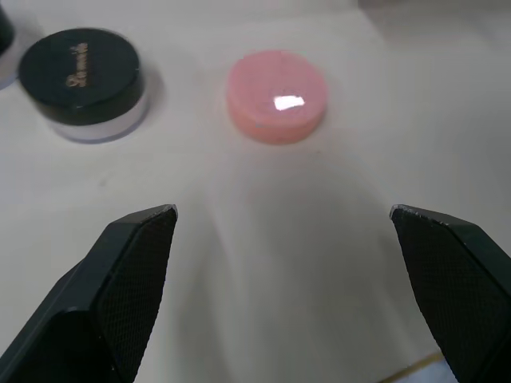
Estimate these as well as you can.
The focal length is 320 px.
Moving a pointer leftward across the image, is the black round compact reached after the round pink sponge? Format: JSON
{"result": "yes"}
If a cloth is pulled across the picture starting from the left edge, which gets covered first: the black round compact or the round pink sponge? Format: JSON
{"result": "the black round compact"}
